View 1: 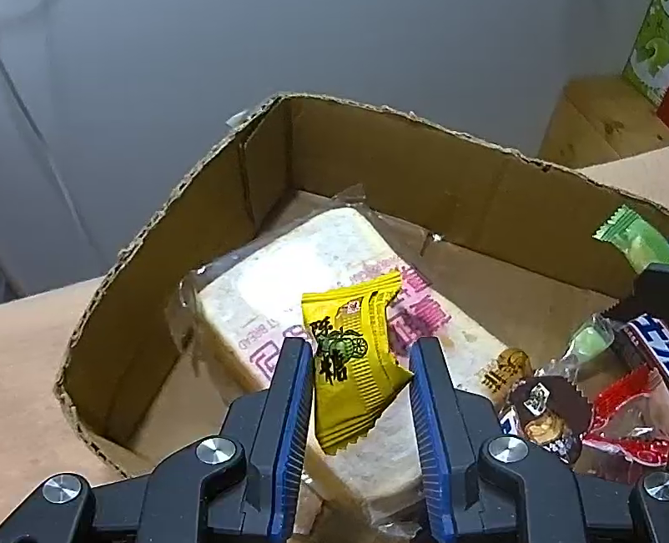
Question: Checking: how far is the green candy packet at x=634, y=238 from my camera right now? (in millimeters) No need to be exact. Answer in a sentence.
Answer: I'd say 155 mm.

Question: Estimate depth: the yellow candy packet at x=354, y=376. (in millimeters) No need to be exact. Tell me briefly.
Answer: 139 mm, roughly.

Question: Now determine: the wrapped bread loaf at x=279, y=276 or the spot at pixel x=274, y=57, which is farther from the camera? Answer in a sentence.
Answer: The spot at pixel x=274, y=57 lies farther out.

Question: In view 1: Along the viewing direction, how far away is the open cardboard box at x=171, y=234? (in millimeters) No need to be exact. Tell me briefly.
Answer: Close to 180 mm.

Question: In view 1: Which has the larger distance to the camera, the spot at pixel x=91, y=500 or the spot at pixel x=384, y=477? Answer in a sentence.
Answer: The spot at pixel x=384, y=477 is more distant.

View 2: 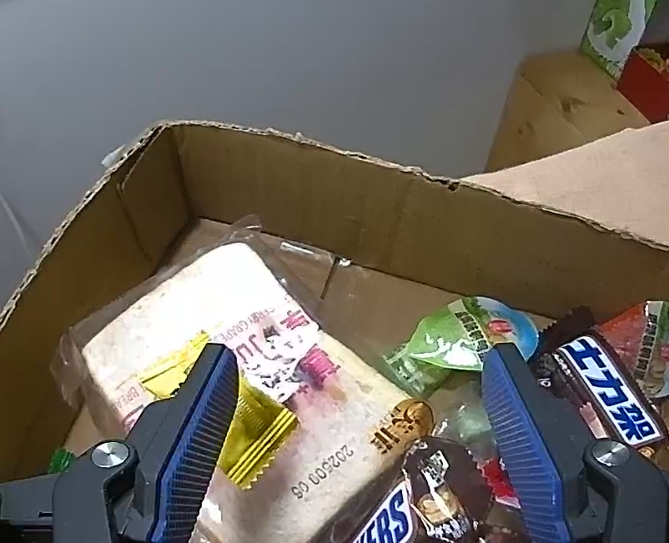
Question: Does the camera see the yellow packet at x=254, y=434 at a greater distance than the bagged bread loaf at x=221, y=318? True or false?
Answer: false

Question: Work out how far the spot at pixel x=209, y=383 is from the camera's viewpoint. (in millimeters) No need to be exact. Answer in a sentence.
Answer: The spot at pixel x=209, y=383 sits about 107 mm away.

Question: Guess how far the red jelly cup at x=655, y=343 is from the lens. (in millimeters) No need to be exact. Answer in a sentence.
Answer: The red jelly cup at x=655, y=343 sits about 187 mm away.

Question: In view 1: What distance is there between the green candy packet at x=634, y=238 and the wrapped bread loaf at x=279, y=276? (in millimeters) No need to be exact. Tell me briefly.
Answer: Looks like 127 mm.

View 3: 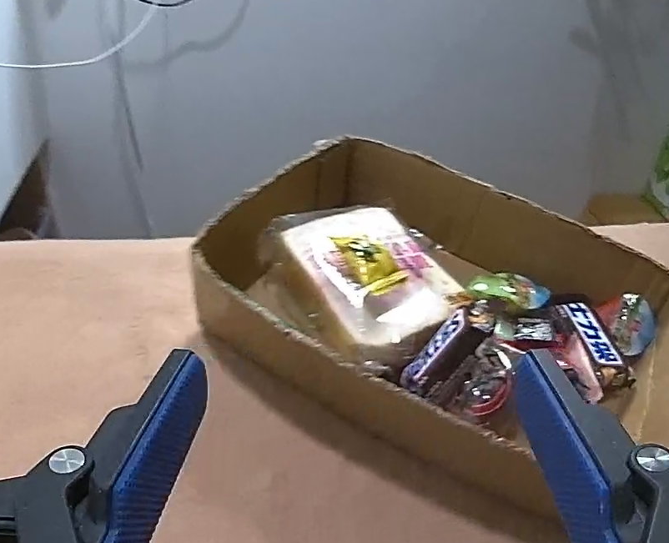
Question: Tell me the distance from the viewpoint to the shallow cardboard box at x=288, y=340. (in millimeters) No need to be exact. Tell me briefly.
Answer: Approximately 228 mm.

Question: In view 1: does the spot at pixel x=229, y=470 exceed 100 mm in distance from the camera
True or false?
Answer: false

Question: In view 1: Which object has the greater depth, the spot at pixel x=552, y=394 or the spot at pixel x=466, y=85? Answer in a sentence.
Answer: The spot at pixel x=466, y=85 is deeper.

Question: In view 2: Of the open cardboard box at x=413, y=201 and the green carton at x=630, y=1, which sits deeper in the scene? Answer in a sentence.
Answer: The green carton is more distant.

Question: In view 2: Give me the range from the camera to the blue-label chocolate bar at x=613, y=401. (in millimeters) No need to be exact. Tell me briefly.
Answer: Approximately 173 mm.

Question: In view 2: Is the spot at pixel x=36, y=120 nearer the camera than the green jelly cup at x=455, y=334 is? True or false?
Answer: false

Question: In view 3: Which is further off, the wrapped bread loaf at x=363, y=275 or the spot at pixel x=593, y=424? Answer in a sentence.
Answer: My answer is the wrapped bread loaf at x=363, y=275.

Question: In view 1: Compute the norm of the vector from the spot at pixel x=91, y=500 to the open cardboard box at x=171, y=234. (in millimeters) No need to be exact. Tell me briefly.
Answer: Just about 124 mm.

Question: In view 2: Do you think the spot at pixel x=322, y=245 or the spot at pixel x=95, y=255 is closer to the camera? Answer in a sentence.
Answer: The spot at pixel x=95, y=255 is closer.

